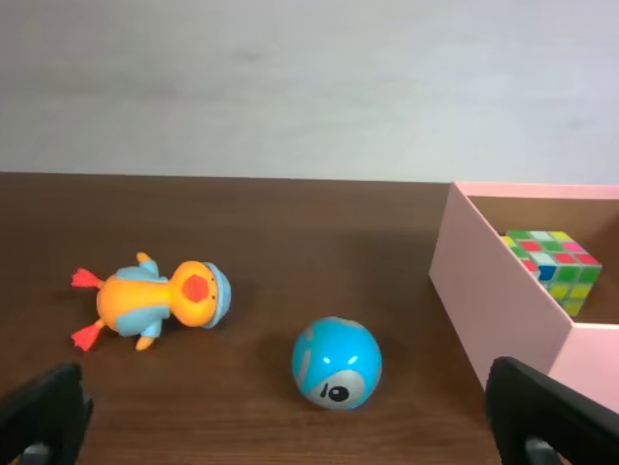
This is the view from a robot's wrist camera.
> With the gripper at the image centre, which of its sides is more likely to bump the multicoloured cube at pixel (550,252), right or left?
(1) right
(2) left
1
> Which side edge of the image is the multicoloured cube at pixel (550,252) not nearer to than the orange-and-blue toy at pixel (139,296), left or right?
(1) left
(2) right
1
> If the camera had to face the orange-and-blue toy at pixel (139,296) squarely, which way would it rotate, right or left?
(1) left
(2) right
1
